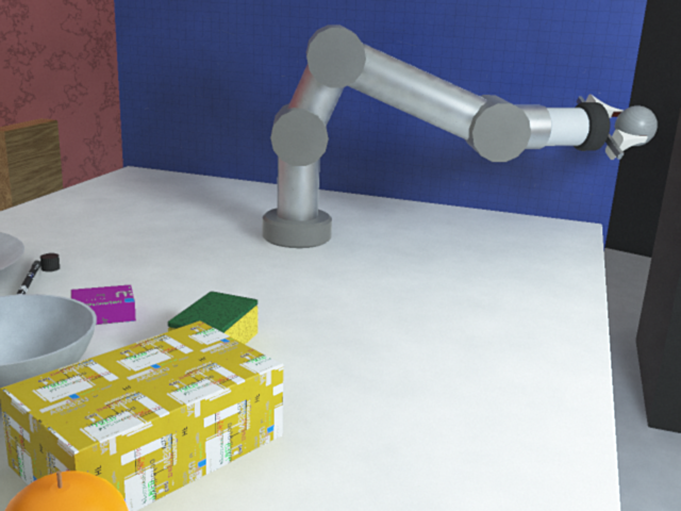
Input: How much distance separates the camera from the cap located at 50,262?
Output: 926 millimeters.
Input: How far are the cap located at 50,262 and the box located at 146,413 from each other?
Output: 483 millimeters.
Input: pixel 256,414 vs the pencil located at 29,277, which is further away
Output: The pencil located at 29,277.
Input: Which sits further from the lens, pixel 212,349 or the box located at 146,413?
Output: Pixel 212,349.
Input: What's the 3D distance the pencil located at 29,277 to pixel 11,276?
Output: 41 millimeters.
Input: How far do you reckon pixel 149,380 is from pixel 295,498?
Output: 138 millimeters.
